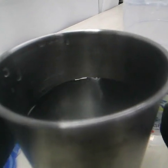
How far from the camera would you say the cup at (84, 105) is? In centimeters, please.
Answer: About 13.5 cm from the camera.
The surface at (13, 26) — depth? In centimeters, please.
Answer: Around 46.5 cm.
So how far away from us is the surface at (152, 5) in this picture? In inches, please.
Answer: Around 4.8 in.
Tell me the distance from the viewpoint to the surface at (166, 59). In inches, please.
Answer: I'd say 3.5 in.
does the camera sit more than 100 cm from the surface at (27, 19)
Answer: nope
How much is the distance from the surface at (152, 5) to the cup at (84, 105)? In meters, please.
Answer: It comes to 0.090 m.
